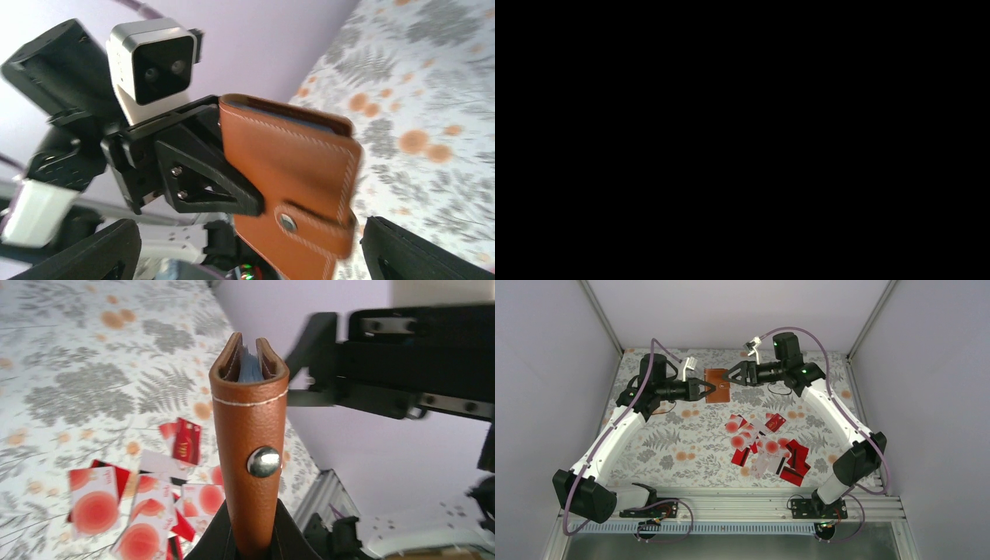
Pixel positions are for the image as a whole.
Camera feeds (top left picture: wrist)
To grasp the card holder at (x=291, y=174), the jaws have to slide right.
